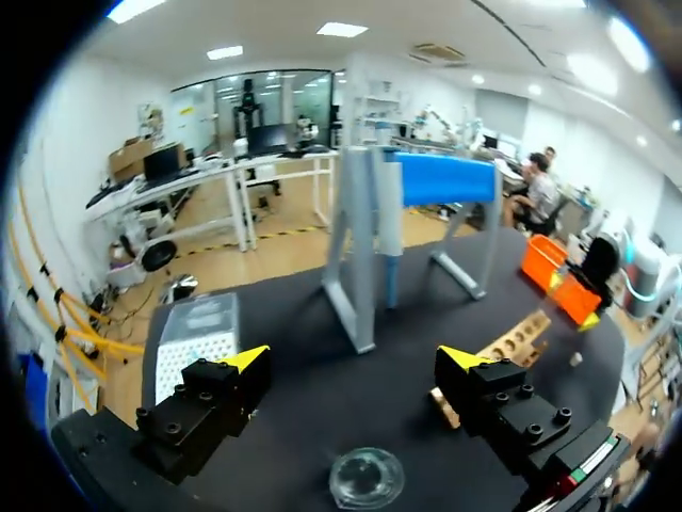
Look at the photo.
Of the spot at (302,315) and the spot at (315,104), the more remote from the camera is the spot at (315,104).
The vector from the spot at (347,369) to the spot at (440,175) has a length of 1.0 feet.
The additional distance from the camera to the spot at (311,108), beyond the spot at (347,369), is 13.9 feet.
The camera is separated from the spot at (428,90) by 12.6 feet.
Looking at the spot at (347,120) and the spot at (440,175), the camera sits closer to the spot at (440,175).
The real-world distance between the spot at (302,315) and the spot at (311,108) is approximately 19.2 feet.
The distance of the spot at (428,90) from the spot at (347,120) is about 7.0 feet.
